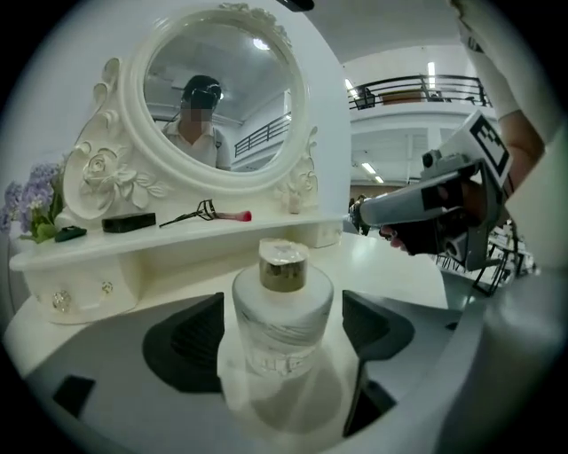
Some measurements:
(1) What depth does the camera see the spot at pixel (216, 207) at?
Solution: 25.4 centimeters
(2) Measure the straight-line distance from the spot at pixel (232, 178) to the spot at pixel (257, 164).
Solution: 11.3 centimeters
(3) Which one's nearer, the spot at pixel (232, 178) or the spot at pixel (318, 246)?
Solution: The spot at pixel (232, 178)
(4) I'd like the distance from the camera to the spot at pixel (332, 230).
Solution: 37.3 centimeters
